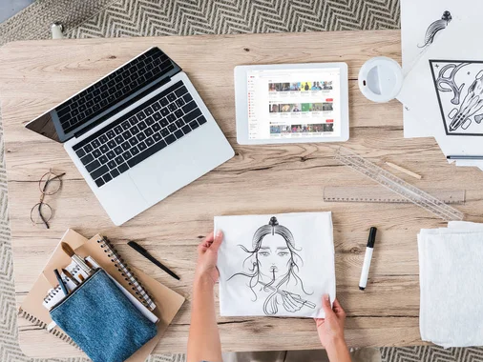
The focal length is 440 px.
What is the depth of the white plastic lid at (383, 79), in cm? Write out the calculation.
Edge pixels: (380, 56), (380, 103)
Physical size across the view ≈ 9.6 cm
Size in the image = 103 - 56 = 47 px
Distance = focal length × physical size / size in the image = 440 × 9.6 / 47 = 89.9 cm
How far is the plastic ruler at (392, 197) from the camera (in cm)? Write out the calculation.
Edge pixels: (322, 194), (465, 195)
Physical size across the view ≈ 30.8 cm
Size in the image = √((465 - 322)² + (195 - 194)²) = 143 px
Distance = focal length × physical size / size in the image = 440 × 30.8 / 143 = 94.8 cm
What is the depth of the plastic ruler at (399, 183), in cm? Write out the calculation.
Edge pixels: (336, 150), (462, 220)
Physical size across the view ≈ 30.9 cm
Size in the image = √((462 - 336)² + (220 - 150)²) = 144 px
Distance = focal length × physical size / size in the image = 440 × 30.9 / 144 = 94.4 cm
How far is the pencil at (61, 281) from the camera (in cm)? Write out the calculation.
Edge pixels: (54, 269), (68, 295)
Physical size across the view ≈ 6.1 cm
Size in the image = √((68 - 54)² + (295 - 269)²) = 30 px
Distance = focal length × physical size / size in the image = 440 × 6.1 / 30 = 89.5 cm
